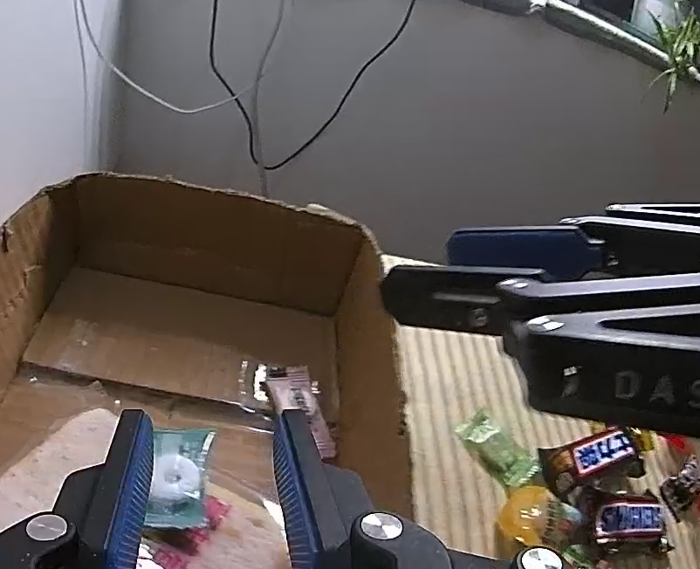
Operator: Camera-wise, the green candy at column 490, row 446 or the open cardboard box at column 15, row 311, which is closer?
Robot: open cardboard box
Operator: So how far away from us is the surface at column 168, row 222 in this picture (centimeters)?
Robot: 26.6
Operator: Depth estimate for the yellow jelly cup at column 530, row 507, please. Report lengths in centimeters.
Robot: 22.9
